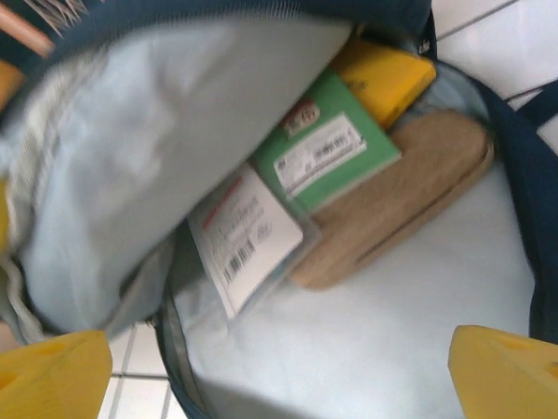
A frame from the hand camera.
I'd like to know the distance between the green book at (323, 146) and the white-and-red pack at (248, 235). 8.0 cm
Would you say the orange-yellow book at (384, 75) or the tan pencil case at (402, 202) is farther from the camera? the orange-yellow book
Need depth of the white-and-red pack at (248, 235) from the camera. 25.5 cm
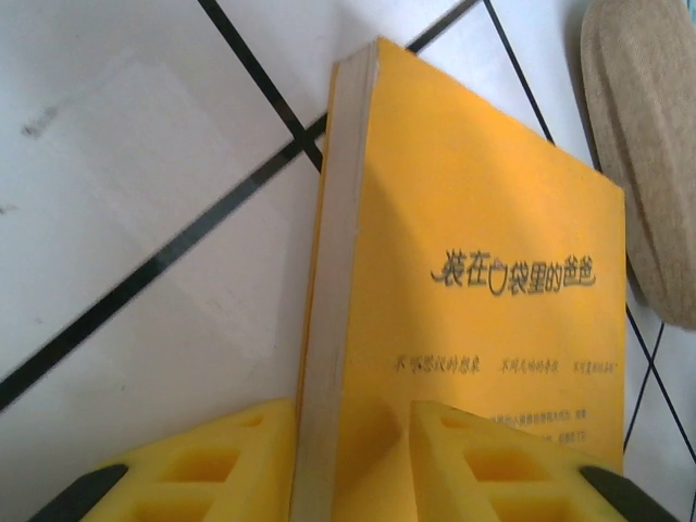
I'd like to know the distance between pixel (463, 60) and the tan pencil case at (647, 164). 9.0 cm
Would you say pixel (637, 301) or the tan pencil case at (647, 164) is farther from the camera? pixel (637, 301)
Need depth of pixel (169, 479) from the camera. 6.6 cm
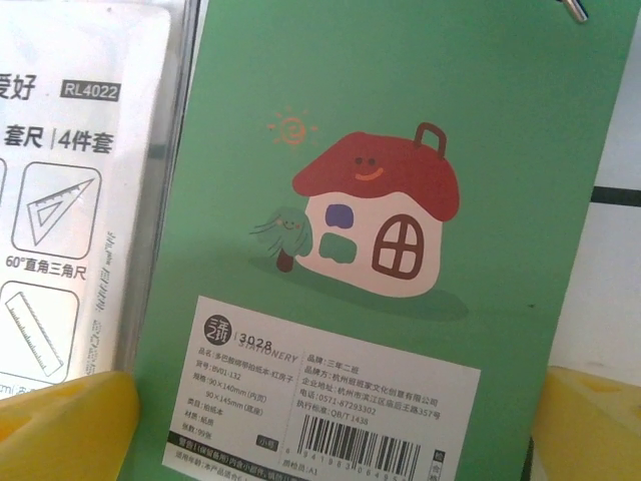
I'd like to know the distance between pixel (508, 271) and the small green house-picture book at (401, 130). 3.9 cm
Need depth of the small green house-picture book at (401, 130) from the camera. 8.9 cm
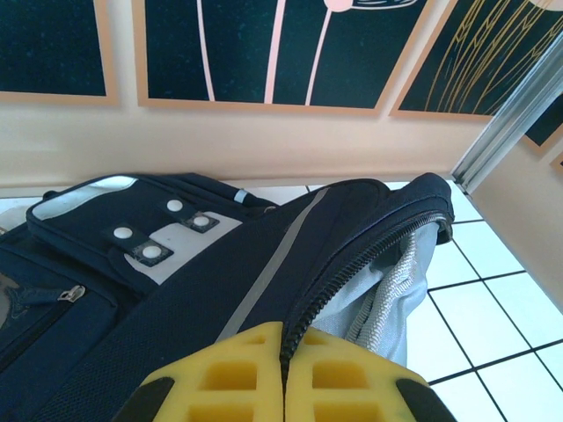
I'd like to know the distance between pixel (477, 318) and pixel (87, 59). 53.3 cm
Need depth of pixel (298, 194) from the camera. 50.8 cm
